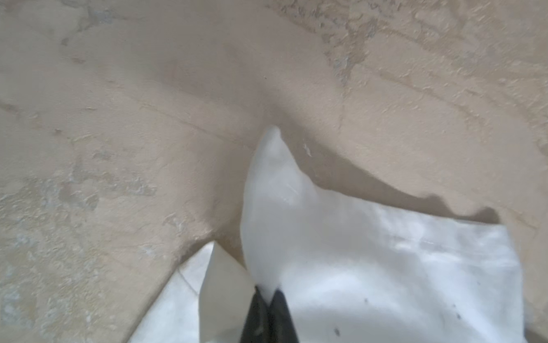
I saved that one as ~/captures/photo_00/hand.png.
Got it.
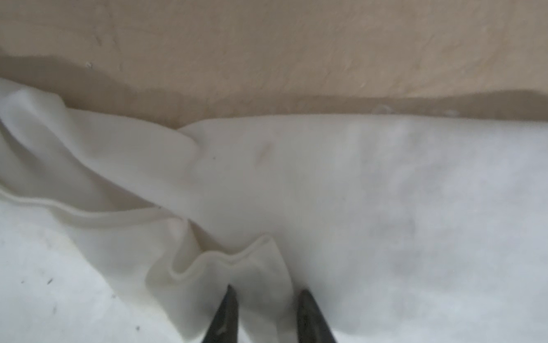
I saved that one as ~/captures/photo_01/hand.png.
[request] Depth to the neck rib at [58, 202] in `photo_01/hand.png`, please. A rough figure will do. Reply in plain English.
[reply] Close to 95 mm.
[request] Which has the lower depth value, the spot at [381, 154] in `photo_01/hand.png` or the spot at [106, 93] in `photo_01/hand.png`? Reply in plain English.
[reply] The spot at [381, 154] in `photo_01/hand.png` is the nearer one.
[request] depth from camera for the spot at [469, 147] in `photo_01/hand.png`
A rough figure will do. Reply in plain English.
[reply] Looks like 81 mm.
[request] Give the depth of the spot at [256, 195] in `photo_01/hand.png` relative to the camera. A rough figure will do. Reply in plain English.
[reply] Roughly 92 mm from the viewpoint.
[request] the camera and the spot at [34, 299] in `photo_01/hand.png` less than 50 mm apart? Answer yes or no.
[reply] No
